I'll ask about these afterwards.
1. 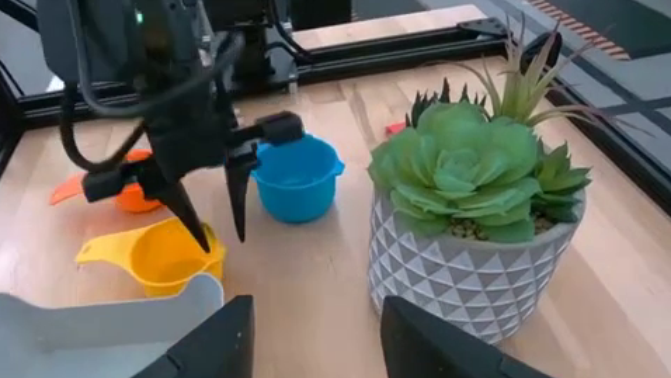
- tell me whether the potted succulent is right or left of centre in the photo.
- Right.
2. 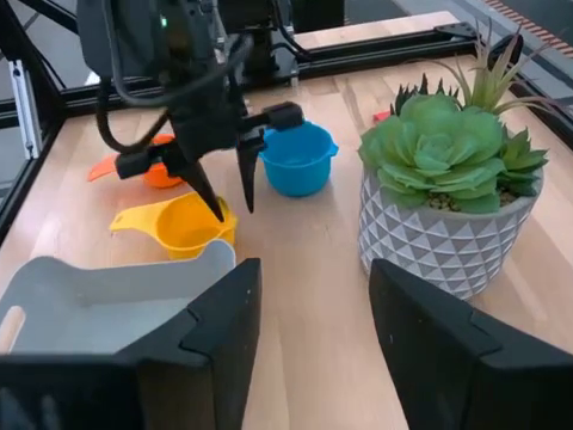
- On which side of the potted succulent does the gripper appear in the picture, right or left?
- Left.
